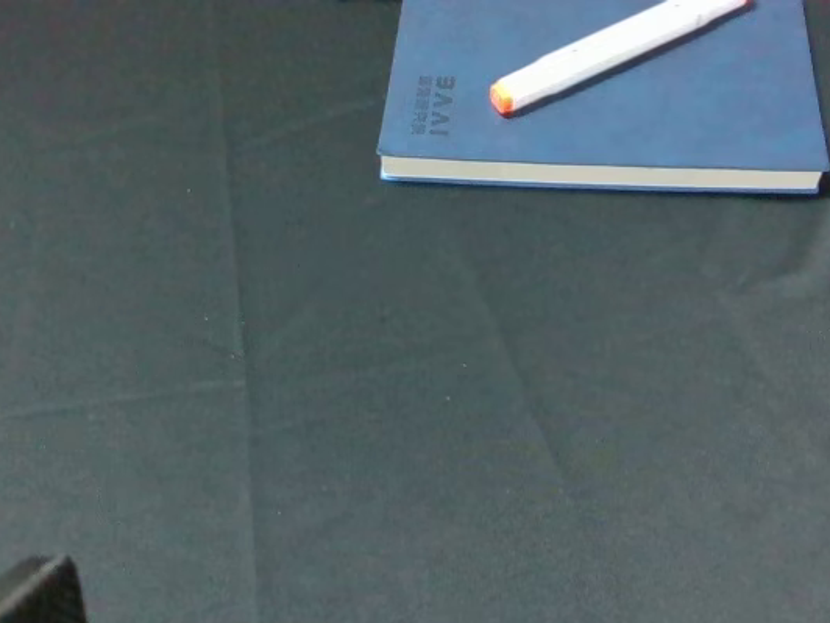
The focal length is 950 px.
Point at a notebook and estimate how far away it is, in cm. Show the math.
Position in the image: (712, 117)
Edges: (387, 97), (818, 97)
Size in pixels = 818 - 387 = 431 px
True size ≈ 20.6 cm
Distance = focal length × true size / size in pixels = 950 × 20.6 / 431 = 45.4 cm
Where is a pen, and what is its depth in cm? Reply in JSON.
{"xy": [615, 52], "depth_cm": 46.3}
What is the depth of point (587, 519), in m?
0.346
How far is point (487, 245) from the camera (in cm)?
43.6
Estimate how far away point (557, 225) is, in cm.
43.9
